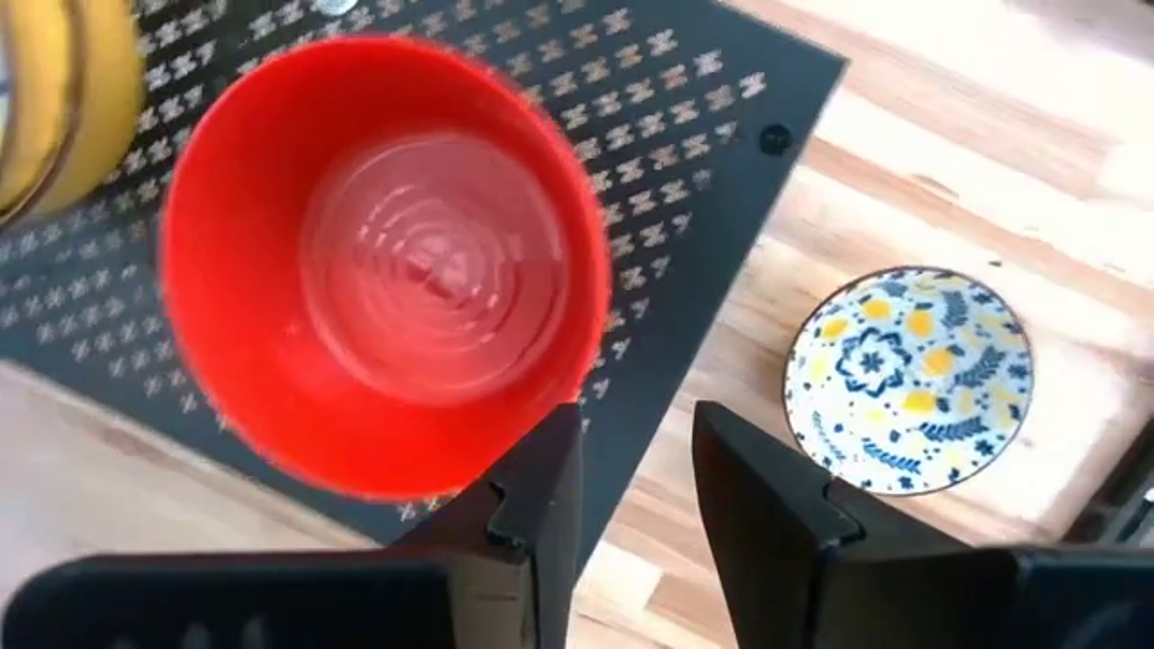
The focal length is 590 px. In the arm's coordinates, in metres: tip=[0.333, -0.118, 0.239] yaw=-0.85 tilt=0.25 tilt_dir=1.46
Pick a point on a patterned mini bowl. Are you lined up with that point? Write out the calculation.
Patterned mini bowl: at (911, 357)
Going straight down, the gripper lands at: (664, 332)
Offset right in the image ≈ 0.136 m
Offset up in the image ≈ -0.037 m
Image right, in the arm's axes = (cos(yaw), sin(yaw)) = (cos(-0.85), sin(-0.85)) = (0.660, -0.751)
Image up, in the arm's axes = (-sin(yaw), cos(yaw)) = (0.751, 0.660)
Move = offset right * image right + offset up * image up = 0.136 * (0.660, -0.751) + (-0.037) * (0.751, 0.660) = (0.062, -0.127) m
Target = tip + move = (0.333, -0.118) + (0.062, -0.127) = (0.395, -0.245) m
Length of the move = sqrt(0.062^2 + (-0.127)^2) = 0.141 m
Lined up (within 0.02 m)? 0.141 >= 0.02, so no
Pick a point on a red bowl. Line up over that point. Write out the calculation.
Red bowl: at (343, 350)
Going straight down, the gripper lands at: (664, 332)
Offset right in the image ≈ -0.084 m
Offset up in the image ≈ 0.003 m
Image right, in the arm's axes = (cos(yaw), sin(yaw)) = (cos(-0.85), sin(-0.85)) = (0.660, -0.751)
Image up, in the arm's axes = (-sin(yaw), cos(yaw)) = (0.751, 0.660)
Move = offset right * image right + offset up * image up = -0.084 * (0.660, -0.751) + 0.003 * (0.751, 0.660) = (-0.053, 0.065) m
Target = tip + move = (0.333, -0.118) + (-0.053, 0.065) = (0.280, -0.053) m
Length of the move = sqrt((-0.053)^2 + 0.065^2) = 0.084 m
Lined up before the move (within 0.02 m)? 0.084 >= 0.02, so no
